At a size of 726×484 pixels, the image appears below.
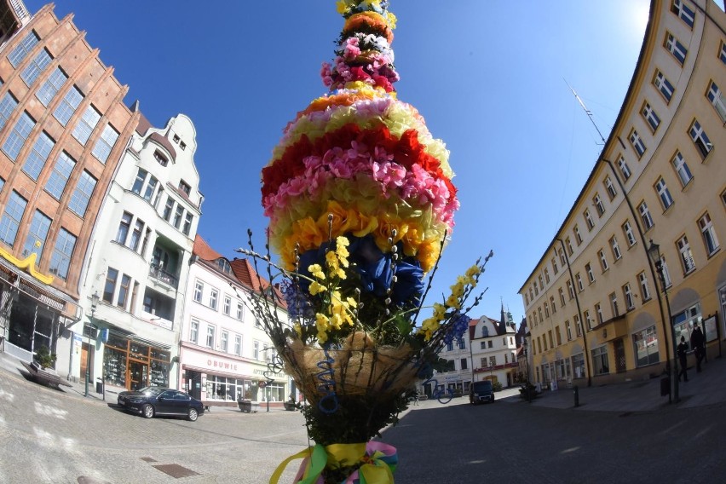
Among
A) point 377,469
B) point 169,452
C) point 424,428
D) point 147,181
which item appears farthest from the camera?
point 147,181

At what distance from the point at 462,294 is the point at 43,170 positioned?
814 inches

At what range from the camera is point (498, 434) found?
10.9 m

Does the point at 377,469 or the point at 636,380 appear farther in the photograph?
the point at 636,380

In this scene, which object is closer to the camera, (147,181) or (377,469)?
(377,469)

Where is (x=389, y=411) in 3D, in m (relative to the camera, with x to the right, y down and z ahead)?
(0.12, 0.75, 1.75)

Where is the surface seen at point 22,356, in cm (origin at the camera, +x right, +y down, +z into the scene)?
(-1159, 390, 1347)

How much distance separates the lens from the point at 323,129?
2.01 metres

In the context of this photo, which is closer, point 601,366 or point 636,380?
point 636,380

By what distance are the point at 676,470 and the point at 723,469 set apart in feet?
1.57

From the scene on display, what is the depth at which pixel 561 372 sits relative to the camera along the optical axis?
3288cm

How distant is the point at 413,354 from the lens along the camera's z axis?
1.65 m

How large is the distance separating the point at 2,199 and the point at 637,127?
2715 cm

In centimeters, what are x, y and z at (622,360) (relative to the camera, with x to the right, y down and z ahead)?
(1454, 666, 2217)

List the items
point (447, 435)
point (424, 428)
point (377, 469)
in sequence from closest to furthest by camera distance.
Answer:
point (377, 469)
point (447, 435)
point (424, 428)

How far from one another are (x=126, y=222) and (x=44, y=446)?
1712cm

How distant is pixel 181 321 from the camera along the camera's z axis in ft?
77.9

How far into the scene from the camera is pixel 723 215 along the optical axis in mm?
13180

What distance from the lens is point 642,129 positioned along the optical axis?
728 inches

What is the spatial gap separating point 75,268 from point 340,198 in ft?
66.5

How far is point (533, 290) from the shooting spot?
42.4 meters

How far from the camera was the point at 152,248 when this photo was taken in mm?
21891

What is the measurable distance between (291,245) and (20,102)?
2044 cm
